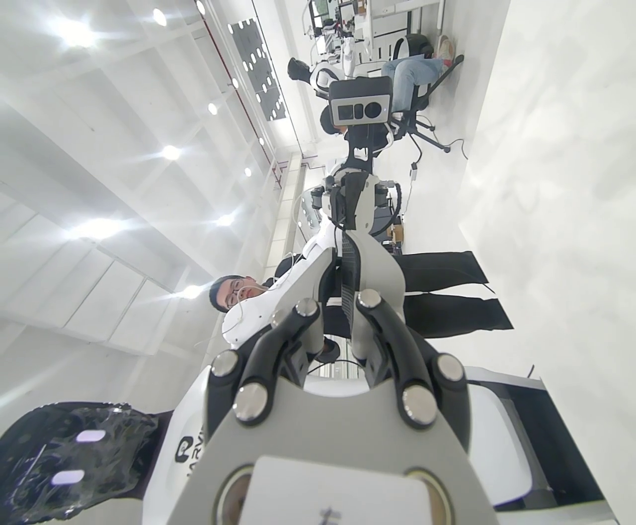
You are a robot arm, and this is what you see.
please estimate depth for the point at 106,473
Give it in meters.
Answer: approx. 0.378 meters
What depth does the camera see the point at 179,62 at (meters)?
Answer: approx. 3.789 meters
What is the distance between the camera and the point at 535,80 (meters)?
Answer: approx. 0.269 meters
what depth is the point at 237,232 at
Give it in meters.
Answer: approx. 4.682 meters
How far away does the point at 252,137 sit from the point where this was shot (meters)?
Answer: approx. 5.433 meters
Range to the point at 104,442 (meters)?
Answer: approx. 0.396 meters
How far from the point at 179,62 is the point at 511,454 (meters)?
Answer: approx. 5.704 meters
